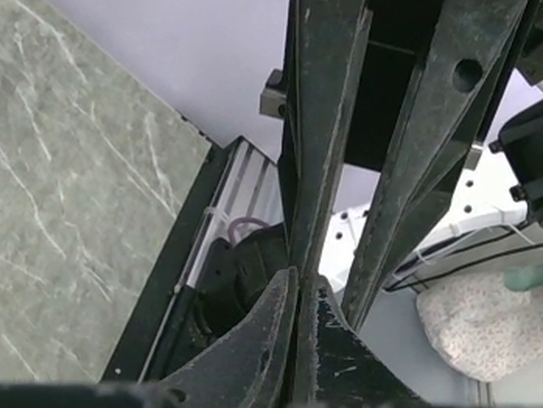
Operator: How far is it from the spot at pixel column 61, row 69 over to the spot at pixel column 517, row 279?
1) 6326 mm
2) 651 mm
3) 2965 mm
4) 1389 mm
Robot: 2) 651 mm
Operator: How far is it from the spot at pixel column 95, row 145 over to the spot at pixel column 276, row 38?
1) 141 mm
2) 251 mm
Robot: 2) 251 mm
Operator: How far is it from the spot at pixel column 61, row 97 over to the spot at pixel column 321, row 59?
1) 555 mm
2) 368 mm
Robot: 1) 555 mm
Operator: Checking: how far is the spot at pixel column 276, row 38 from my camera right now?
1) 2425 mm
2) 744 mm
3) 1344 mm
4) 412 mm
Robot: 2) 744 mm
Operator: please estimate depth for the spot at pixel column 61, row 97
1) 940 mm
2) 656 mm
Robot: 2) 656 mm
